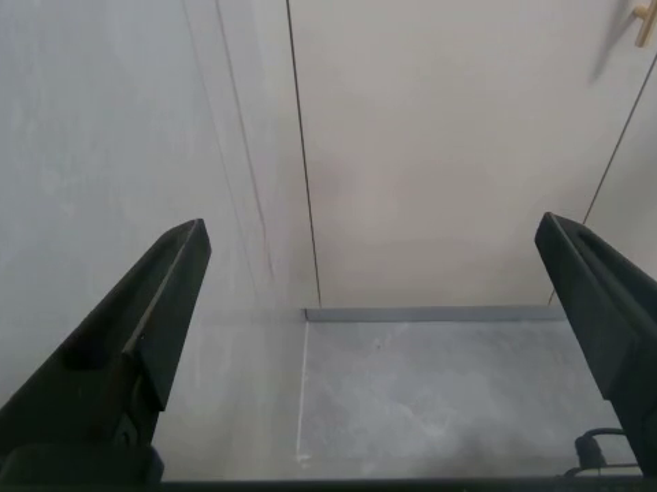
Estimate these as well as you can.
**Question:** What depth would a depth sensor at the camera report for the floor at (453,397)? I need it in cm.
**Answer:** 76.6 centimeters

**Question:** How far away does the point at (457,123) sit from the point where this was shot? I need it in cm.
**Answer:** 52.9 centimeters

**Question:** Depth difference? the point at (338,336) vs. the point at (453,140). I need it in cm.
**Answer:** 29.9 centimeters

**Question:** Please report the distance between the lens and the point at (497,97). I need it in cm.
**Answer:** 50.7 centimeters

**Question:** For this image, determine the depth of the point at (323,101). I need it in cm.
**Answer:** 50.9 centimeters

